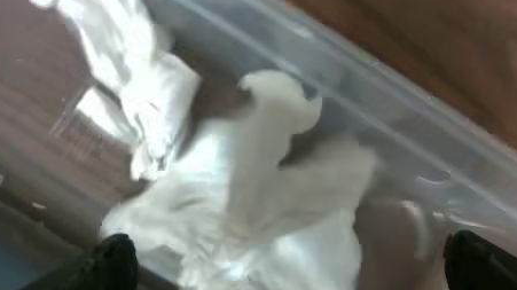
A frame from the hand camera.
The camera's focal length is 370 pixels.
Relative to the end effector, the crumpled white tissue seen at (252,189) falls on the left.
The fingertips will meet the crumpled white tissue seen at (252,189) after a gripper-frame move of 0.6 inches to the left, 0.9 inches down and 2.3 inches forward.
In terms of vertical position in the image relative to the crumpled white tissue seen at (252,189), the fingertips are further down.
